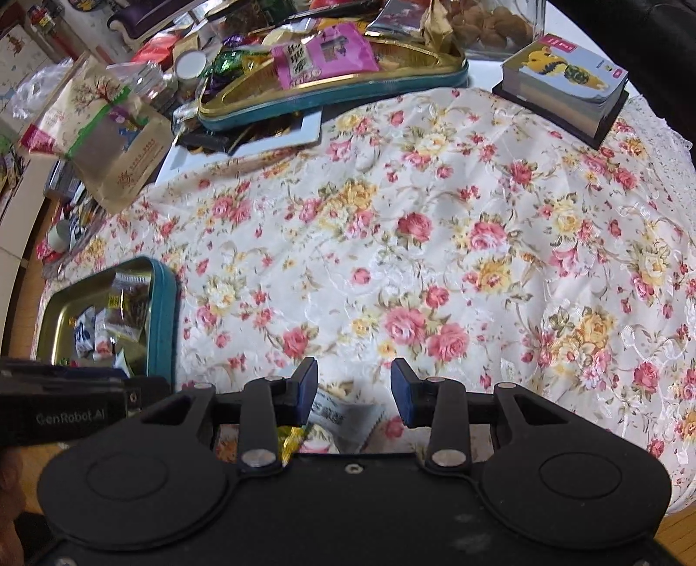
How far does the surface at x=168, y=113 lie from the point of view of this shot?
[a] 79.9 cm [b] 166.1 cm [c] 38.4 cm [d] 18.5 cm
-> [c] 38.4 cm
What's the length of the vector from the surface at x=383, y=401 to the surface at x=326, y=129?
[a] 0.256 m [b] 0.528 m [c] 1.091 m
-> [a] 0.256 m
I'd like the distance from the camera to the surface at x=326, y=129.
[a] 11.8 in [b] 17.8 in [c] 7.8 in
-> [a] 11.8 in
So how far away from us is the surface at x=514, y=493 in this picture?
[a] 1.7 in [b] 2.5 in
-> [a] 1.7 in
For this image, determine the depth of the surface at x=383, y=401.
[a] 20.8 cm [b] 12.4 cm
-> [a] 20.8 cm
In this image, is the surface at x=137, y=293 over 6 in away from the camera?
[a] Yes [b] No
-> [a] Yes
